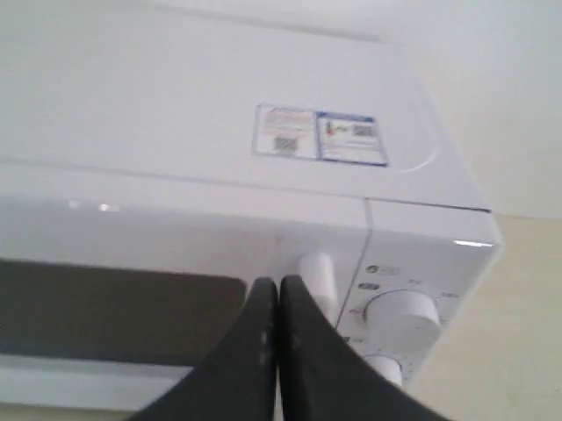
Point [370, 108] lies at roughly 35cm from the camera.
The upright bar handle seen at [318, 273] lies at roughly 24cm from the camera.
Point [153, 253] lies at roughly 26cm from the camera.
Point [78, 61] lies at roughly 36cm from the camera.
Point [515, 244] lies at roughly 63cm from the camera.
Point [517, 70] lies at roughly 52cm from the camera.
